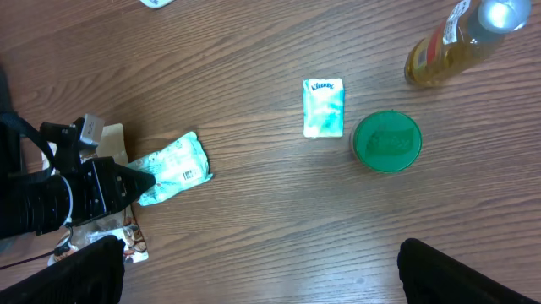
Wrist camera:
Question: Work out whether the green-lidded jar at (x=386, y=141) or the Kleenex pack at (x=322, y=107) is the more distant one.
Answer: Kleenex pack

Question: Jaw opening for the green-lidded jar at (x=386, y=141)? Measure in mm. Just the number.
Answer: 67

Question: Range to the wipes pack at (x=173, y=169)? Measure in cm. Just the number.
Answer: 40.6

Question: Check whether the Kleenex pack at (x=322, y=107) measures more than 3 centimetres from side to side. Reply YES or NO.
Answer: YES

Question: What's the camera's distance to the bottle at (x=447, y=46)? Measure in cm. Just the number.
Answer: 23.5

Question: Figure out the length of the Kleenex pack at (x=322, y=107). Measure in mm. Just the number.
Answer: 74

